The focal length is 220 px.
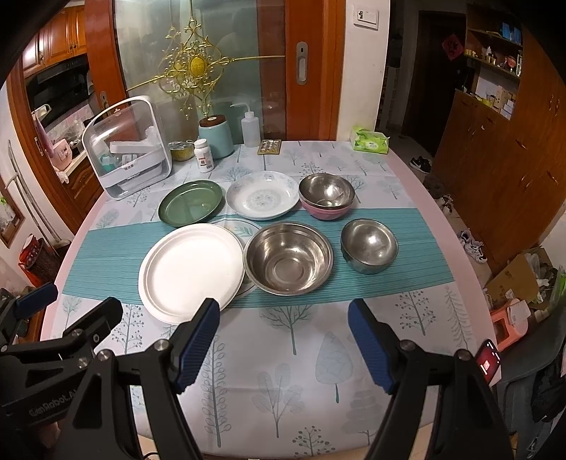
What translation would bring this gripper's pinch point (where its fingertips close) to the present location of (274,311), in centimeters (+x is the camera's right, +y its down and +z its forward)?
(-1.7, 7.7, 22.1)

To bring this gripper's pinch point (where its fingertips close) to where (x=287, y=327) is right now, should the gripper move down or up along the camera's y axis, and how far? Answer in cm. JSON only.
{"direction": "down", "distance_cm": 10.0}

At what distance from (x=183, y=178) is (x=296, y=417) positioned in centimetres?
67.5

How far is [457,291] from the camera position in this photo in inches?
13.75

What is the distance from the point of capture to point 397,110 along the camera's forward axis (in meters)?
2.482

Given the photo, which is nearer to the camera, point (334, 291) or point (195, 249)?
point (334, 291)

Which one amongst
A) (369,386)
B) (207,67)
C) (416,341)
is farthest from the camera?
(207,67)

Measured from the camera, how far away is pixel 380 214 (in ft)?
1.607

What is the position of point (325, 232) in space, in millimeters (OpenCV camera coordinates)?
(90, -25, 457)

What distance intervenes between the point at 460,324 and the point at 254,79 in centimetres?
91.0

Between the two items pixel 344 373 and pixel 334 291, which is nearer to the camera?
pixel 344 373

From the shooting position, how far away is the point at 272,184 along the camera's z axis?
1.814ft

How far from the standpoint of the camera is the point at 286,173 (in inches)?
23.49

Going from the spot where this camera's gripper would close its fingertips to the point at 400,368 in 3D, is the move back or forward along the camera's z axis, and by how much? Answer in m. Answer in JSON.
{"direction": "back", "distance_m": 0.062}

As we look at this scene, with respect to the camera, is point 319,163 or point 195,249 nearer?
point 195,249

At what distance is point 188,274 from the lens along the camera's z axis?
1.298 feet

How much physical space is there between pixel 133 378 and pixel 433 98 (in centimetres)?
322.1

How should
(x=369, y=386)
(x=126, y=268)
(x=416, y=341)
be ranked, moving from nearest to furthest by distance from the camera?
1. (x=369, y=386)
2. (x=416, y=341)
3. (x=126, y=268)

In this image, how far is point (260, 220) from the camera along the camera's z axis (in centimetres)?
48.4

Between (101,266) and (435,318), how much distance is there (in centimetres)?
76.2

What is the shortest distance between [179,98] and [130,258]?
0.605m

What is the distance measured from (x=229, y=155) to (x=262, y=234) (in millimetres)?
428

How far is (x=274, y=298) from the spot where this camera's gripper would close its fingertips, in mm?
244

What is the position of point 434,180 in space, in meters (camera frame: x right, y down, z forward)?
(1.531, -0.641, 1.739)

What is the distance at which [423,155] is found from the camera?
7.254 ft

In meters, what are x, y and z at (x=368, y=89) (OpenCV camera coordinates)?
(0.300, -0.551, 0.584)

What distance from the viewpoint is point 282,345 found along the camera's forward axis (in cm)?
31.4
